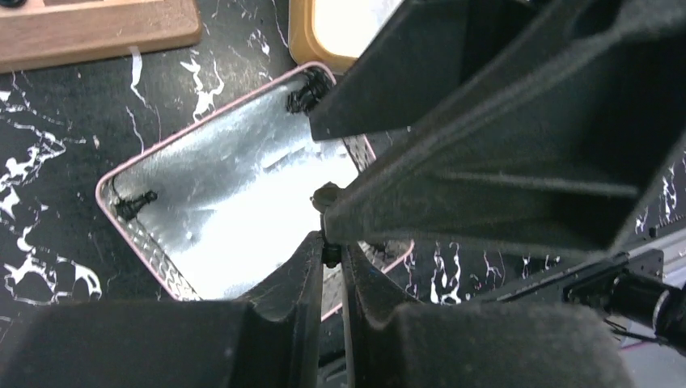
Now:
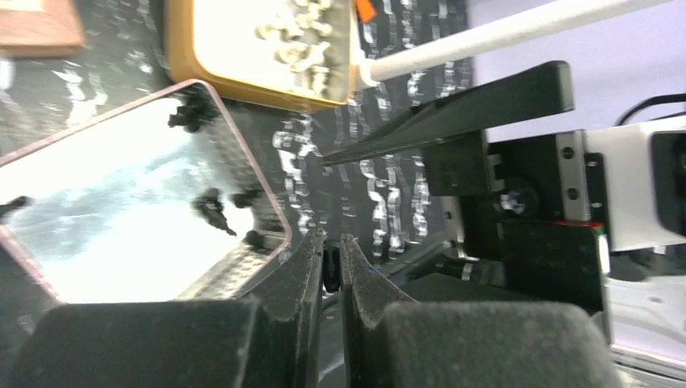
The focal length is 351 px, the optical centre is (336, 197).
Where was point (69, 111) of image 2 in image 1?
[194, 103]
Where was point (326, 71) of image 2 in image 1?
hidden
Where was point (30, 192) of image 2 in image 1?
[158, 188]
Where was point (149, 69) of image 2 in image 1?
[270, 50]
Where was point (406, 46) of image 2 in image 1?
out of view
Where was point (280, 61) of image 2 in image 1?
hidden
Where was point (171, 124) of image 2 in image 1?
[290, 112]
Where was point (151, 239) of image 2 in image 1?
[267, 235]
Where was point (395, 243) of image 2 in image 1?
hidden
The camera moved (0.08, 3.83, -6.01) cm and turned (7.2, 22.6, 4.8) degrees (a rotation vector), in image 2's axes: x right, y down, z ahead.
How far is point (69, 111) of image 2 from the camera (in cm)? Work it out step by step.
Same point in image 1: (194, 103)
Lens distortion: small
Without the rotation = (194, 103) rotated by (-7.2, -22.6, -4.8) degrees = (-11, 151)
Shift in x = -11 - 69 = -80 px
Pixels from centre = -11 - 336 = -347 px
Depth = (focal length * move right - pixels from centre * move ahead) / shift = (351 * 0.08 - (-347) * (-6.01)) / (-80) = (28.08 - 2085.47) / (-80) = -2057.39 / (-80) = 25.7 cm
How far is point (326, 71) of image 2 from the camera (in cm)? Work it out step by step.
Same point in image 1: hidden, so can't triangulate
Depth ~ 42.4 cm
